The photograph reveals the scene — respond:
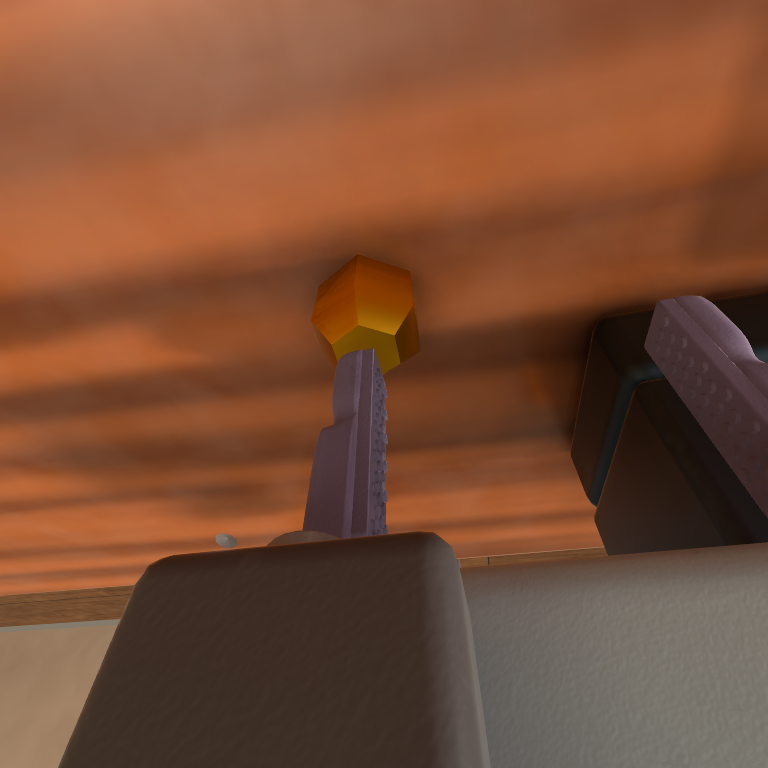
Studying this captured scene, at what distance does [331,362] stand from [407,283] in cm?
4.0

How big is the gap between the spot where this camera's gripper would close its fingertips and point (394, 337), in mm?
21

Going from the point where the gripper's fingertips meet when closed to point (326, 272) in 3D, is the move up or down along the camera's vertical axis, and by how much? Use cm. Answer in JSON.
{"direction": "up", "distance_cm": 3.8}

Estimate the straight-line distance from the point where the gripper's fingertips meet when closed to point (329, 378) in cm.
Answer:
8.1

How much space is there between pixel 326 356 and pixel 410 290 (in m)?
0.040

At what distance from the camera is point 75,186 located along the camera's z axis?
0.135m

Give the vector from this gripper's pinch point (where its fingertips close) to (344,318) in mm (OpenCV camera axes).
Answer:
(-13, -17, 17)

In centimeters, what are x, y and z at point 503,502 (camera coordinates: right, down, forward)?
(8.1, 8.0, 27.6)

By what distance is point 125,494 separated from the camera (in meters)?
0.270

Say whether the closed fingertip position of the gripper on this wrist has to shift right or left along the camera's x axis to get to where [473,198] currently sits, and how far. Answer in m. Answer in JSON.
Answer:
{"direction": "right", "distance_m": 0.030}

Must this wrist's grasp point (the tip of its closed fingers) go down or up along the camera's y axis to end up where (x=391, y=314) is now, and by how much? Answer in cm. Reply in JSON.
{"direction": "up", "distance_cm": 1.9}

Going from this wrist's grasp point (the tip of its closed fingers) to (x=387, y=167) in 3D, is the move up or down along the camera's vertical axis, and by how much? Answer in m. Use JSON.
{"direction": "up", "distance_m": 0.065}

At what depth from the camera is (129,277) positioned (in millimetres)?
158

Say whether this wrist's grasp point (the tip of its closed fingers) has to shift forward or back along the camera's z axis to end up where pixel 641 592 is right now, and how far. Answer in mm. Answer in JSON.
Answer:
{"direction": "back", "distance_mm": 72}

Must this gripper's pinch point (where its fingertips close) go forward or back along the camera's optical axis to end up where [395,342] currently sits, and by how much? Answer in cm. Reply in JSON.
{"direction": "forward", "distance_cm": 1.9}

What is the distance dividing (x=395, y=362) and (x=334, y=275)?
42 millimetres

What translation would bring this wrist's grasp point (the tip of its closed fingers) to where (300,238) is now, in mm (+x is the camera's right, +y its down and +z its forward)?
(-30, -48, 28)

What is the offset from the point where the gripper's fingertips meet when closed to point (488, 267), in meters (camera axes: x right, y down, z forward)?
(0.040, -0.040, 0.036)

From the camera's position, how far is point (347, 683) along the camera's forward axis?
29mm

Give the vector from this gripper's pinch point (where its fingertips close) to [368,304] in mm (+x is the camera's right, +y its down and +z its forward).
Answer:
(-5, -22, 16)
